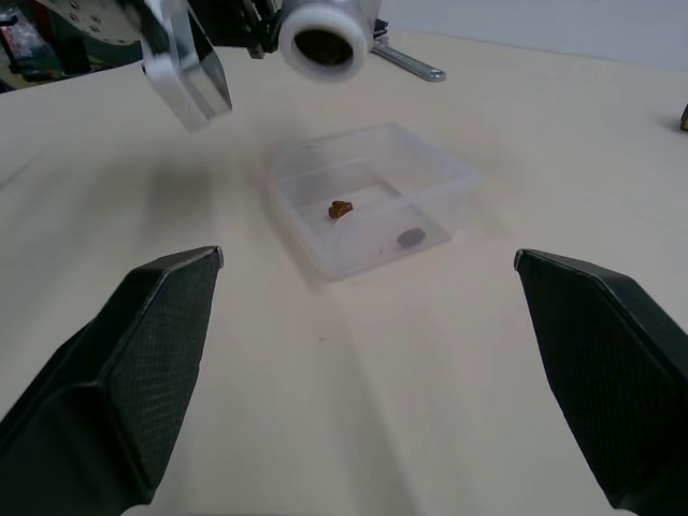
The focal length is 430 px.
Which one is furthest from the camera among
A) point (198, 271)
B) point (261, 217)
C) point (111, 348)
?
point (261, 217)

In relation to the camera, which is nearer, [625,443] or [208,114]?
[625,443]

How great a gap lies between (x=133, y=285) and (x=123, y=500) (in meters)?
0.032

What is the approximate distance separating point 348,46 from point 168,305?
20.2 centimetres

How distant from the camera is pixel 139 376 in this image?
0.205 ft

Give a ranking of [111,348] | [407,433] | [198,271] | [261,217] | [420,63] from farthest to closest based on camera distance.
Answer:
1. [420,63]
2. [261,217]
3. [407,433]
4. [198,271]
5. [111,348]

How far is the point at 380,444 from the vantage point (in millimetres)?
179

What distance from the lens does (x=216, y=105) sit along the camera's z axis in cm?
24.7

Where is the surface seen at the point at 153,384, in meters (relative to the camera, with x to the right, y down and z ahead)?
(-0.029, 0.020, 0.066)

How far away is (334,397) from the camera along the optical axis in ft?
0.654

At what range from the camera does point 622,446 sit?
6.5cm

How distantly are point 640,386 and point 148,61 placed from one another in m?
0.240

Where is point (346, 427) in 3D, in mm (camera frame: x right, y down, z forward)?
(4, 76, 186)

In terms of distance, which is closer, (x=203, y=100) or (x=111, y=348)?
(x=111, y=348)

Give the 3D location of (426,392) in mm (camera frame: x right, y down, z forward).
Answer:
(40, 64, 196)

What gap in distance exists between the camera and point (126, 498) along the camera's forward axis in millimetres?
63

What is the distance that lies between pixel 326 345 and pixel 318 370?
0.016 metres

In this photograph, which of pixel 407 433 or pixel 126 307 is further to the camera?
pixel 407 433

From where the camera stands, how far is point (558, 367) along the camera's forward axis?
0.269 ft

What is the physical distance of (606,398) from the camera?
6.8 cm

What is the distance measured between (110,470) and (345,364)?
6.34 inches

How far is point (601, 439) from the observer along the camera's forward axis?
0.227ft

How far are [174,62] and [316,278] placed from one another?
0.466 ft
